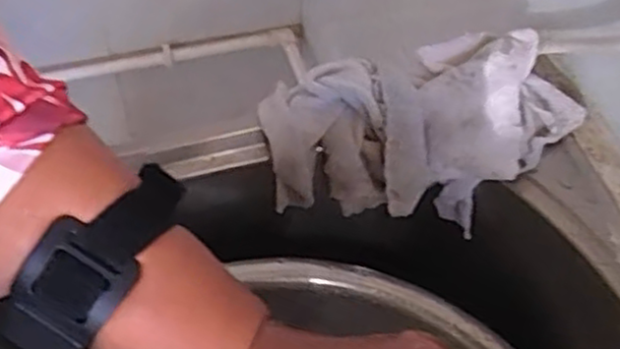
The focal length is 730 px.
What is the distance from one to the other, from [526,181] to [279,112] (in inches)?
6.34

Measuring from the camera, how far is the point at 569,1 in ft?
1.546

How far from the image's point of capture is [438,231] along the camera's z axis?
1.708 ft

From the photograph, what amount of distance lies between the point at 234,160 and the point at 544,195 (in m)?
0.196

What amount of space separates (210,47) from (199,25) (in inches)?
1.84

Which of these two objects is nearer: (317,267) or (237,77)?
(317,267)

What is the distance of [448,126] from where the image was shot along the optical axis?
1.505 ft

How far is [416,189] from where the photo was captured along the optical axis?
0.462 m

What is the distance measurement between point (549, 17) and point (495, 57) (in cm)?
5.7

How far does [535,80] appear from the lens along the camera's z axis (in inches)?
18.90

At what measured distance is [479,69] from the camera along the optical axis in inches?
18.19

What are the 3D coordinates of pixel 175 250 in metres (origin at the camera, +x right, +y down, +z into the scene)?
(-0.050, 0.028, 0.272)

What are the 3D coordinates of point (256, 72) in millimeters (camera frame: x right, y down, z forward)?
(-94, -179, 1281)

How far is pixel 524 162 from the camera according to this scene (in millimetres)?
450

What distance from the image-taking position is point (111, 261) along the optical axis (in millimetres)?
258

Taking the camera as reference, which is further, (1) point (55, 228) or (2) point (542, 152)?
(2) point (542, 152)

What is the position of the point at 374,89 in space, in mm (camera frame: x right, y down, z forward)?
(41, -54, 464)

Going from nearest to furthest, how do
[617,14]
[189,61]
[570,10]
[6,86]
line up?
[6,86], [617,14], [570,10], [189,61]

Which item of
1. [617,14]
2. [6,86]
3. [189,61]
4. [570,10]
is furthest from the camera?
[189,61]

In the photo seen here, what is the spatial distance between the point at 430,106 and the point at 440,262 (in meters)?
0.126

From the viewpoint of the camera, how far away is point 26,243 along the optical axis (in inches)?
10.01

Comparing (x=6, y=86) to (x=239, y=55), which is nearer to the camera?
(x=6, y=86)
